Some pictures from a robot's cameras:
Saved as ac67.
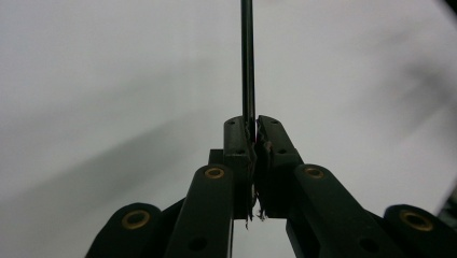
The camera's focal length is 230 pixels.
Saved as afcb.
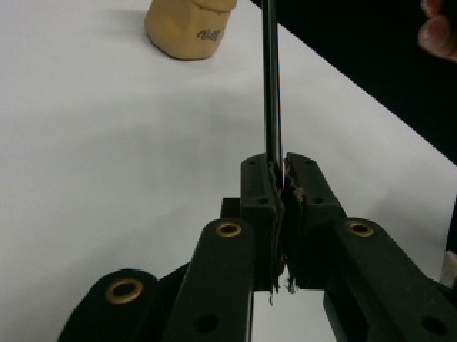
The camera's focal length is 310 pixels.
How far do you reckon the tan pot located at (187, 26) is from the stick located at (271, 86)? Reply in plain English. The distance from the tan pot located at (187, 26) to the stick located at (271, 86) is 221 millimeters.
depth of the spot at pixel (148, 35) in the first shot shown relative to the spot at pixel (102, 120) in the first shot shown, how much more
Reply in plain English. The distance from the camera to the spot at pixel (148, 35) in the first shot shown minus the distance to the spot at pixel (102, 120) in the first shot shown comes out to 34 millimeters.
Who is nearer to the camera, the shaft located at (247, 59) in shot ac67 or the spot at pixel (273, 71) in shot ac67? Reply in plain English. Weighing the shaft located at (247, 59) in shot ac67 against the spot at pixel (273, 71) in shot ac67 for camera distance, the nearer is the shaft located at (247, 59) in shot ac67.
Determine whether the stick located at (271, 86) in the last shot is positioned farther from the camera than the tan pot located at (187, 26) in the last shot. No.
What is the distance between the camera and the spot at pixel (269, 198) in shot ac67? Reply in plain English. The estimated depth of the spot at pixel (269, 198) in shot ac67 from the camera is 83 millimeters.
